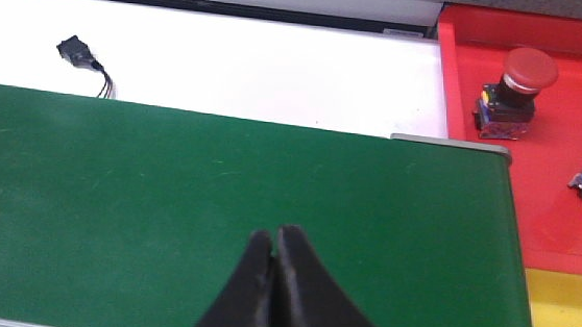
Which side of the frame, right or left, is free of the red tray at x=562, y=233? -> Left
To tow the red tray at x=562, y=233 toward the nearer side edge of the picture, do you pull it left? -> No
